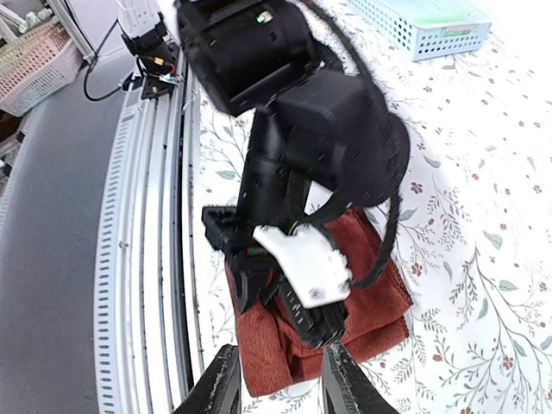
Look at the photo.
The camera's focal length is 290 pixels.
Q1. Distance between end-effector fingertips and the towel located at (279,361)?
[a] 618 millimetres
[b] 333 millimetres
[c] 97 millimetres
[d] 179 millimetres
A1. [d] 179 millimetres

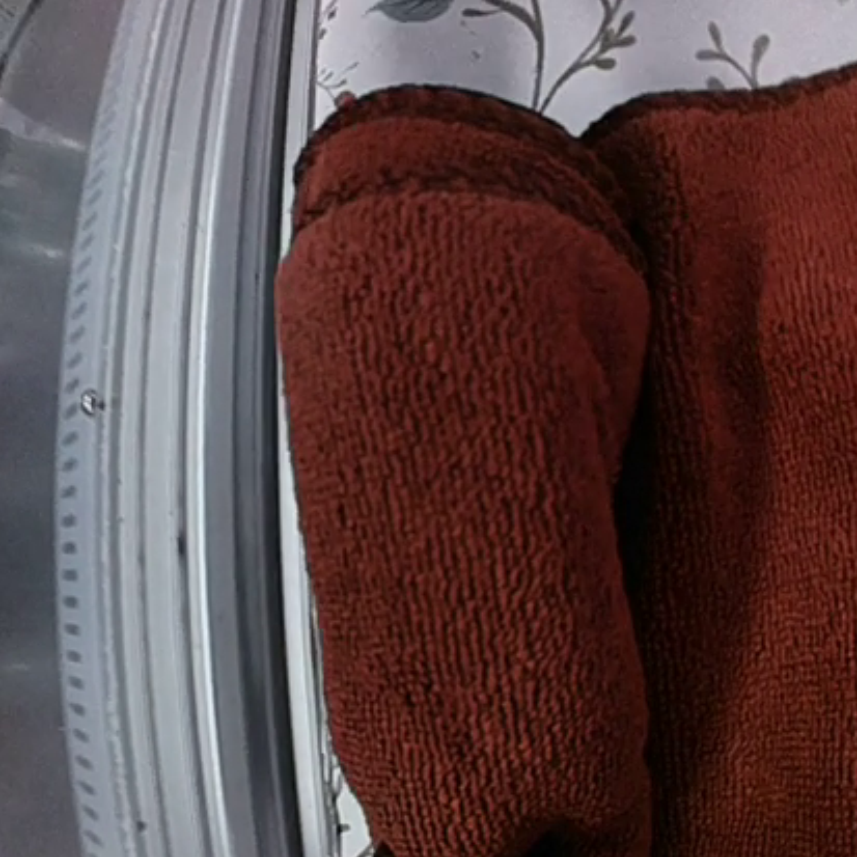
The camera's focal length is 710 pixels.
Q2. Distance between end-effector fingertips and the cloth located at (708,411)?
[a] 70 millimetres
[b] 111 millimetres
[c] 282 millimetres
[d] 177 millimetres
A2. [a] 70 millimetres

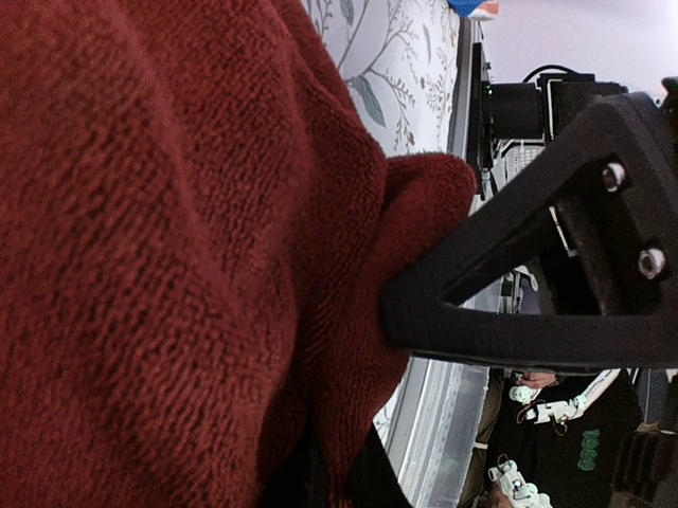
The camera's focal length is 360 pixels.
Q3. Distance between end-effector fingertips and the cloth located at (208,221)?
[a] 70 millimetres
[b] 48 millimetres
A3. [a] 70 millimetres

